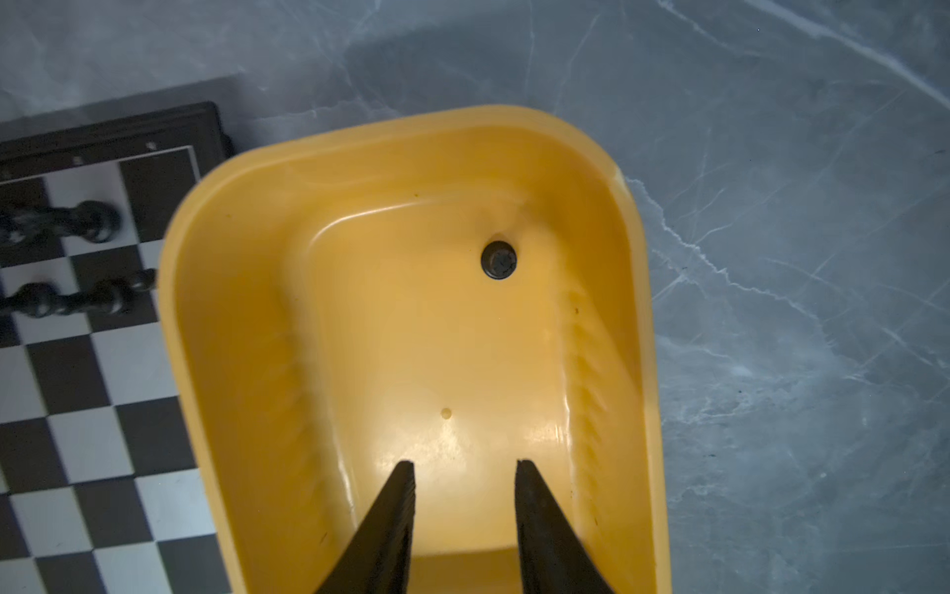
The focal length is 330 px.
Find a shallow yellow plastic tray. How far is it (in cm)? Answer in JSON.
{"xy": [411, 335], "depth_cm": 17.6}
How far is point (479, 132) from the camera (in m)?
0.11
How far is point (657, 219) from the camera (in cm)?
16.9
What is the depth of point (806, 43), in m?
0.16
